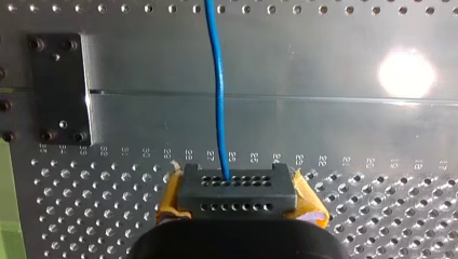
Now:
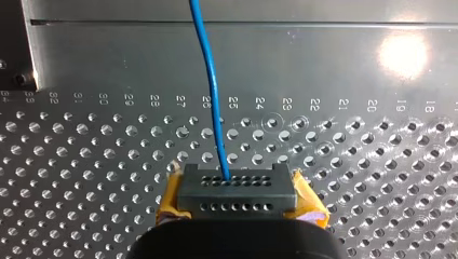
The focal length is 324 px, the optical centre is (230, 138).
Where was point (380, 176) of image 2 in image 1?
[378, 220]
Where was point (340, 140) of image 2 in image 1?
[344, 190]
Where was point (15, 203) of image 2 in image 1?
[62, 238]
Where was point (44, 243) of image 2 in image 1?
out of view
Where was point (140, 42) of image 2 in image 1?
[179, 108]
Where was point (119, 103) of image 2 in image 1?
[159, 156]
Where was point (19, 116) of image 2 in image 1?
[73, 164]
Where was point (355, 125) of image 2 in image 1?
[356, 178]
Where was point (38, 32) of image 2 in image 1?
[95, 99]
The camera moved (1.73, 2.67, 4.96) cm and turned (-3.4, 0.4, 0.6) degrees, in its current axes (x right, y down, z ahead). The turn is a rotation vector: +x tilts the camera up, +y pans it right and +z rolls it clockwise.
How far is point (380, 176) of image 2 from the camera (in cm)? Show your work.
In image 1: (378, 220)
Lens distortion: small
Corrected for the turn = (378, 220) rotated by (3.4, -0.4, -0.6) degrees = (374, 198)
Parallax in y = 198 - 176 = 22 px
Pixels from centre = 198 - 138 = 60 px
Depth = (focal length * move down - pixels from centre * move ahead) / parallax = (324 * 2.67 - 60 * 4.96) / 22 = (865.08 - 297.6) / 22 = 567.48 / 22 = 25.8 cm
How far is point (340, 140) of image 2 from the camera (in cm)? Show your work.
In image 1: (344, 190)
Lens distortion: small
Corrected for the turn = (344, 190) rotated by (3.4, -0.4, -0.6) degrees = (341, 169)
Parallax in y = 169 - 140 = 29 px
Pixels from centre = 169 - 138 = 31 px
Depth = (focal length * move down - pixels from centre * move ahead) / parallax = (324 * 2.67 - 31 * 4.96) / 29 = (865.08 - 153.76) / 29 = 711.32 / 29 = 24.5 cm
